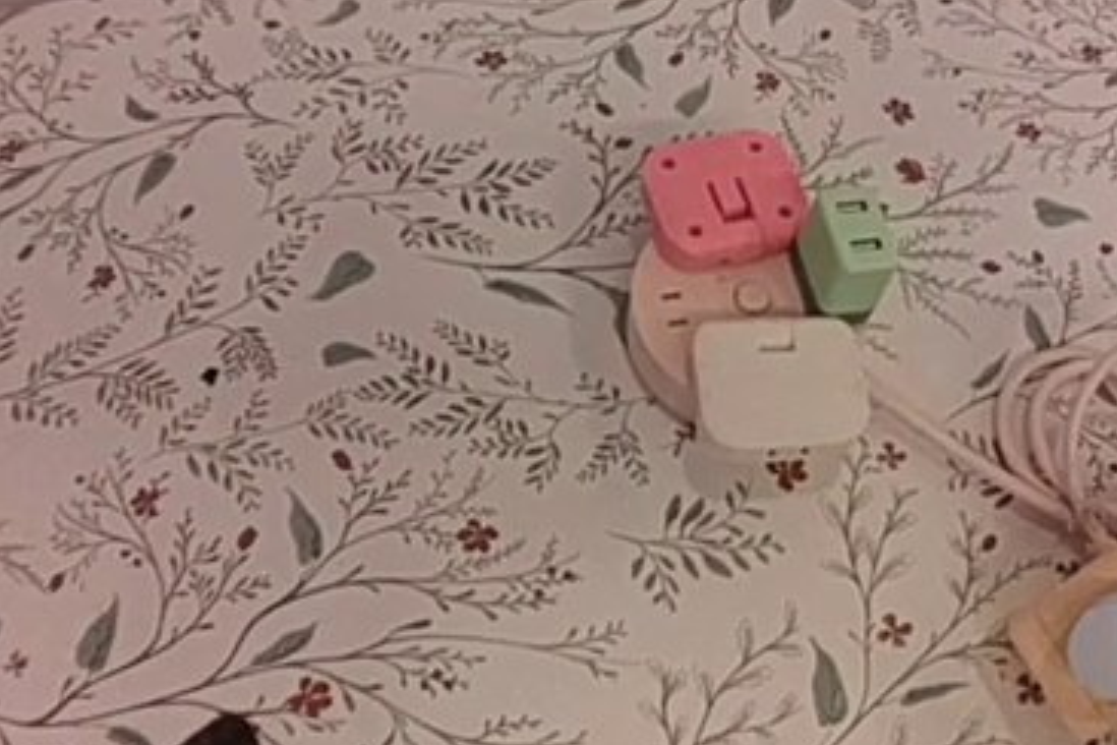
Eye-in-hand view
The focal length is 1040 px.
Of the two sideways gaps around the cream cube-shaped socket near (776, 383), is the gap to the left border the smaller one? no
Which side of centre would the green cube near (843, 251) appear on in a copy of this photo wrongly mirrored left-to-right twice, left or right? right
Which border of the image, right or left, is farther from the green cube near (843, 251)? left
